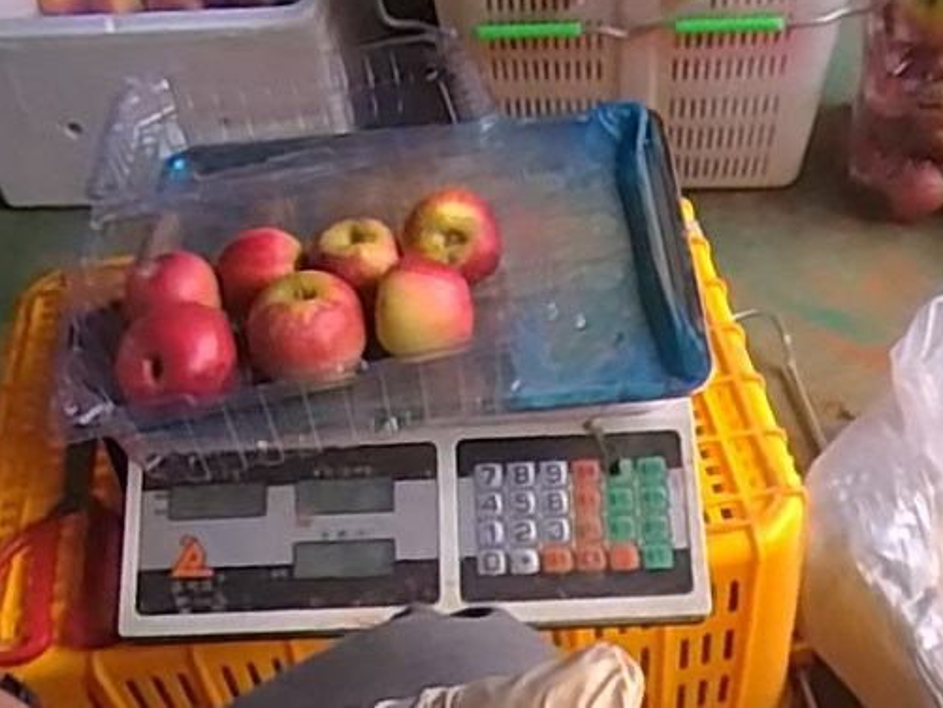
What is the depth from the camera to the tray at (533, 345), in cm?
61.2
